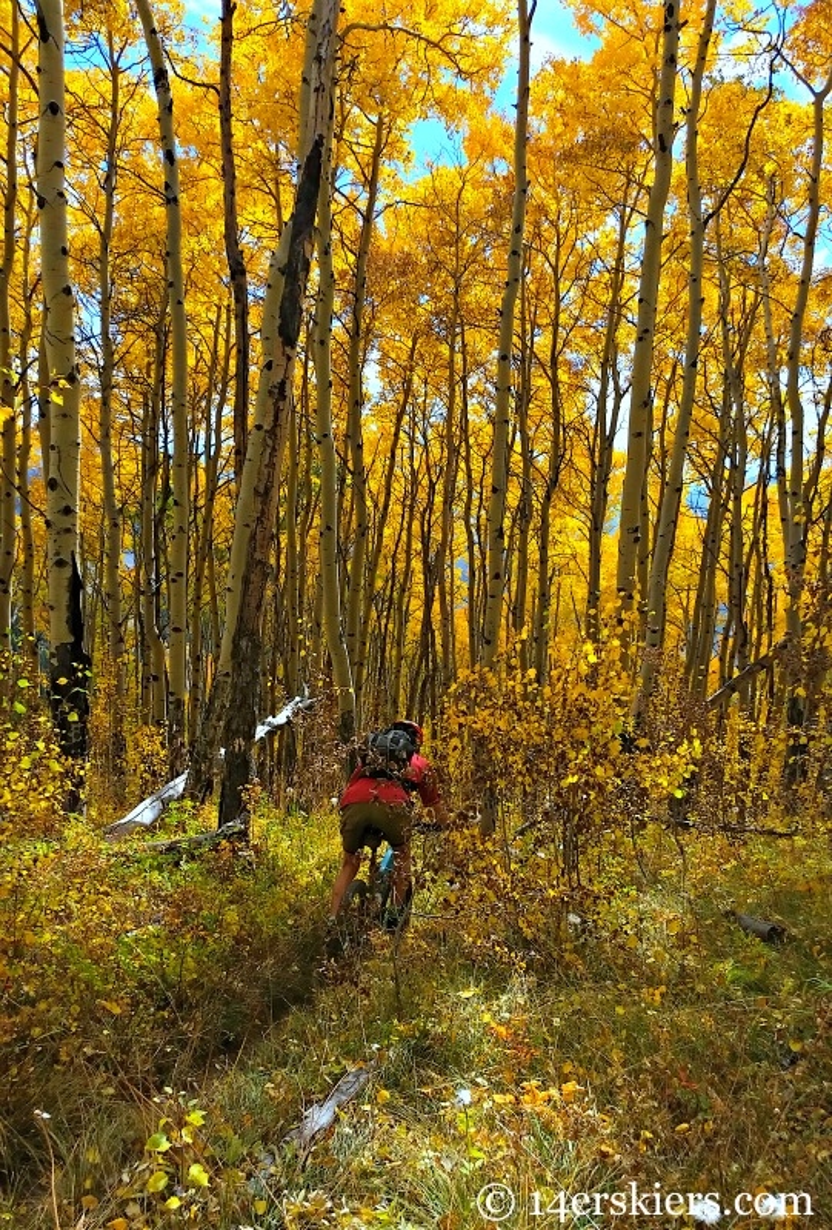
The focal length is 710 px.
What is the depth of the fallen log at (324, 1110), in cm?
232.0
